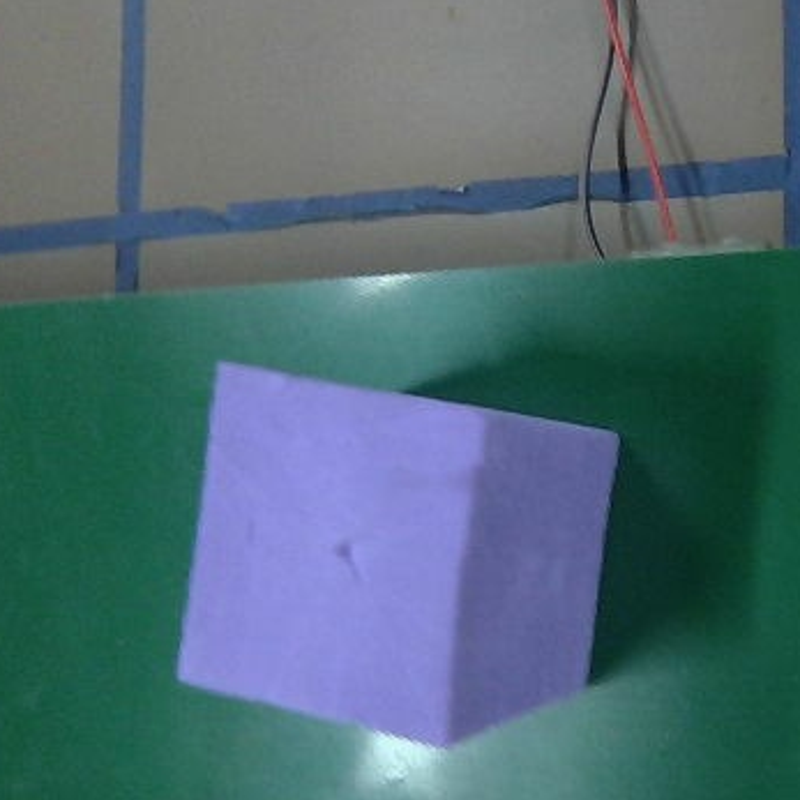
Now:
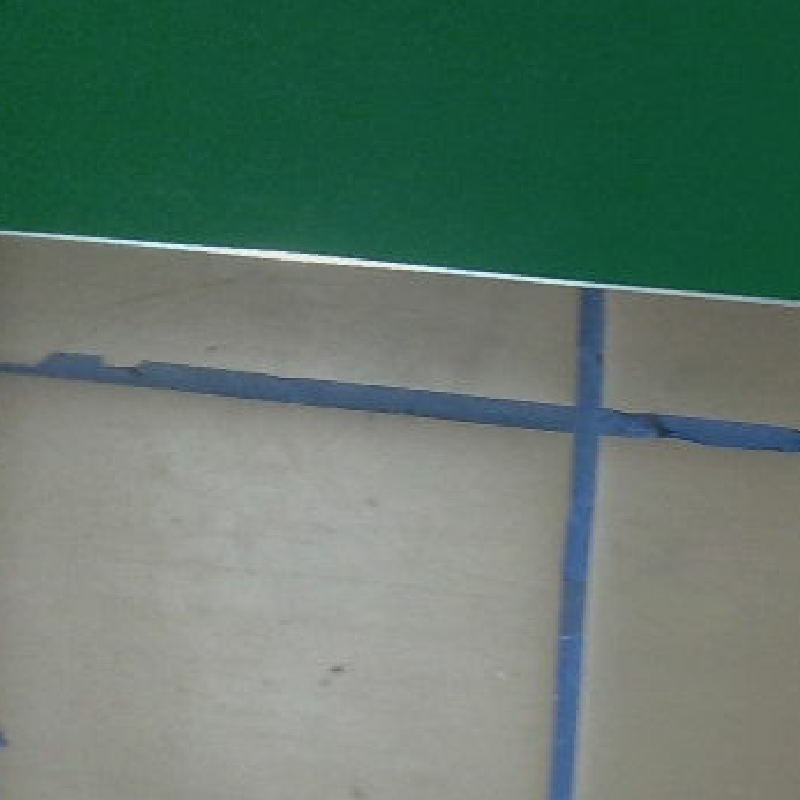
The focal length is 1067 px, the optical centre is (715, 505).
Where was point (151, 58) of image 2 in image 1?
out of view
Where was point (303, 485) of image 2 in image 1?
out of view
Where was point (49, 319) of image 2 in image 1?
out of view
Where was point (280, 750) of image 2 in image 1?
out of view
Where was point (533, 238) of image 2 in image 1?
out of view
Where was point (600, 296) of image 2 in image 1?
hidden
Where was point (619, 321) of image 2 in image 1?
out of view
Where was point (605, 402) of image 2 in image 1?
out of view
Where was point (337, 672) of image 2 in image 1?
out of view
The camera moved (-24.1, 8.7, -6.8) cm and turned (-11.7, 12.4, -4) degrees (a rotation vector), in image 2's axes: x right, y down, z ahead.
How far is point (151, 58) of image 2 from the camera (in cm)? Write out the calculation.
In image 1: out of view, so can't triangulate
Depth ≈ 32.1 cm
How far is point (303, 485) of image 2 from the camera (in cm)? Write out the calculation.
In image 1: out of view, so can't triangulate
Depth ≈ 41.4 cm
